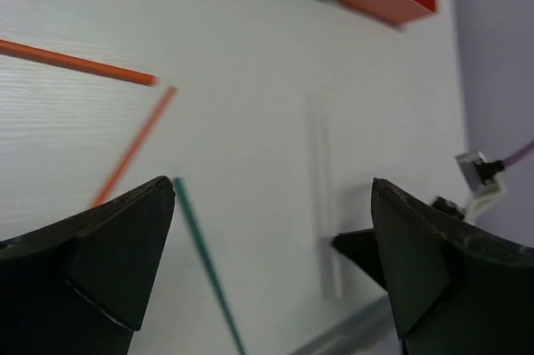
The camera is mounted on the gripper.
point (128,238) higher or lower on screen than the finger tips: lower
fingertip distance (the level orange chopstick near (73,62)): 18.3 centimeters
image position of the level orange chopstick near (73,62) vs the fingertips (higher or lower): higher
